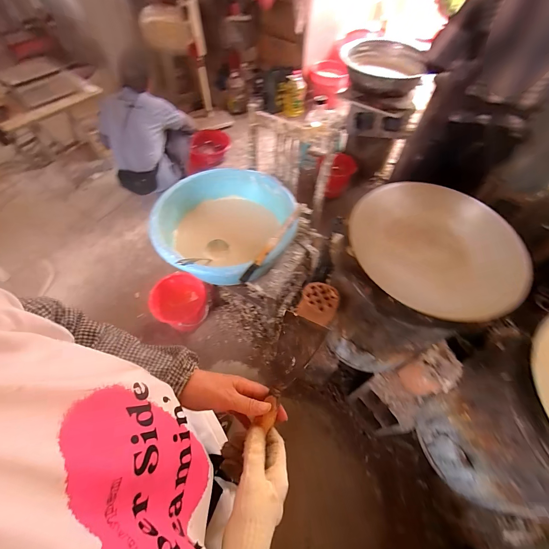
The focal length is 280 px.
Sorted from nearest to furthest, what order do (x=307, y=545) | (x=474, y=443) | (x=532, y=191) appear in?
(x=474, y=443) → (x=307, y=545) → (x=532, y=191)

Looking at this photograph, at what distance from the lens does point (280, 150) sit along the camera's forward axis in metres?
1.11

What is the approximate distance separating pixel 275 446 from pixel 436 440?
2.191 feet

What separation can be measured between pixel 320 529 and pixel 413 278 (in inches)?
42.67

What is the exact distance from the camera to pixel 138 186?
1884mm

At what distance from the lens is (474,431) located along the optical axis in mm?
652

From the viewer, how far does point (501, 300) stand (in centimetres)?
57.6

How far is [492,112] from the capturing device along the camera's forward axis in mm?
994

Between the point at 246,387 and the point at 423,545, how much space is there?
1.20 m

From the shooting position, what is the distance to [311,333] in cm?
41.5

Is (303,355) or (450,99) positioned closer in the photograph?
(303,355)

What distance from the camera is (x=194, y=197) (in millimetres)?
1202

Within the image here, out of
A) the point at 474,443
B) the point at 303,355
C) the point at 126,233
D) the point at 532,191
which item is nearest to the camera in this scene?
the point at 303,355

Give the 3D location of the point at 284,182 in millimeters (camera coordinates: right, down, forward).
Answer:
(41, -397, 1204)

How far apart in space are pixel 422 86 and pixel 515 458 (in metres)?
2.28

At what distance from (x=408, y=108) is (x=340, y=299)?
155.2 cm

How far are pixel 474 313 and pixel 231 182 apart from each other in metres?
0.97

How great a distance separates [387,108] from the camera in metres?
1.74

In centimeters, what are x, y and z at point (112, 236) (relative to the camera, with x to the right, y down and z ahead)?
(-114.8, -26.7, 197.4)

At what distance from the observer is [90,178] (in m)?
2.25

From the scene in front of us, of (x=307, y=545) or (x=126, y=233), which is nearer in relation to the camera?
(x=307, y=545)

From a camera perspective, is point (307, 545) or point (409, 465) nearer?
point (307, 545)

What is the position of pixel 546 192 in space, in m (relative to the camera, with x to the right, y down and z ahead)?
(1.528, -0.458, 1.563)
